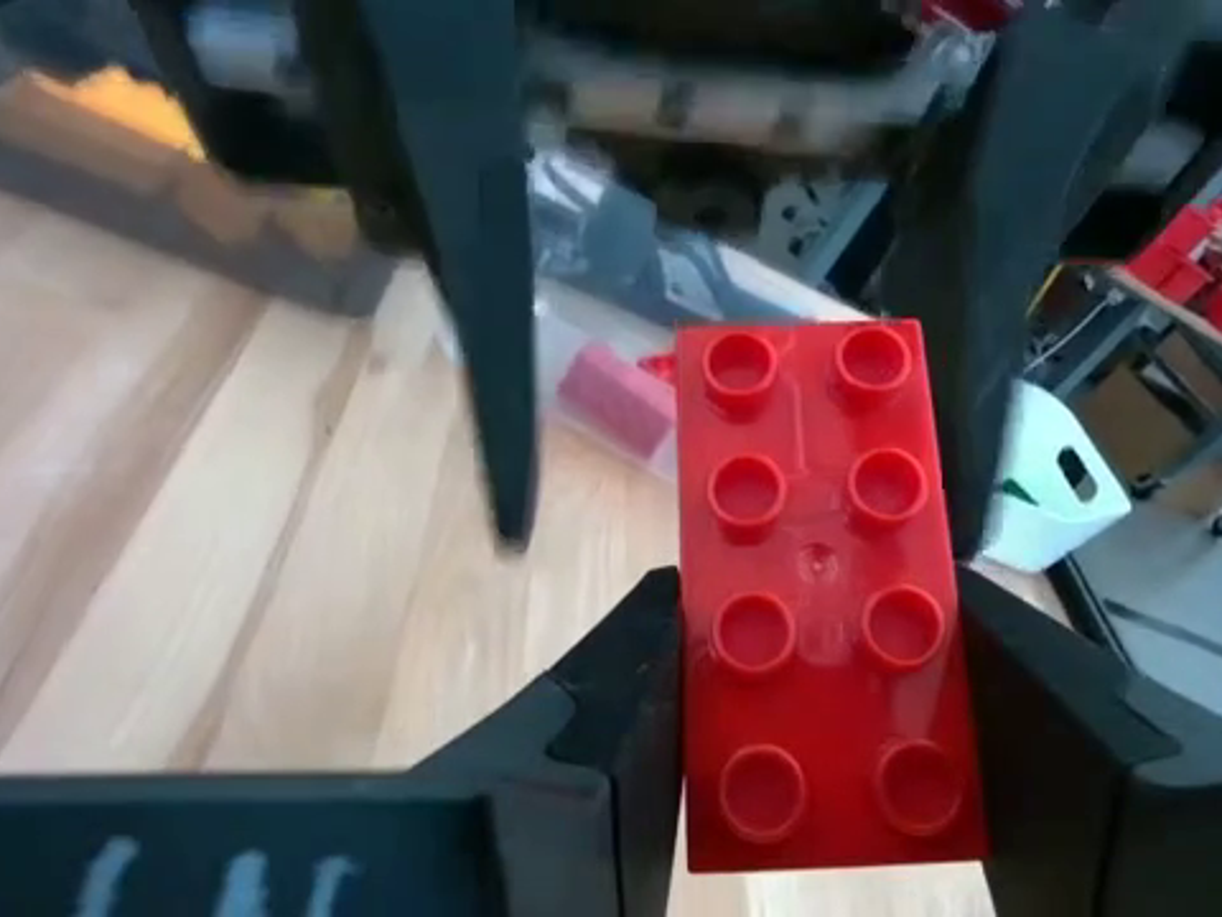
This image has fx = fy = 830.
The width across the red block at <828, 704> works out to 3.0 centimetres.
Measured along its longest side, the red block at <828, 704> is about 6.0 centimetres.
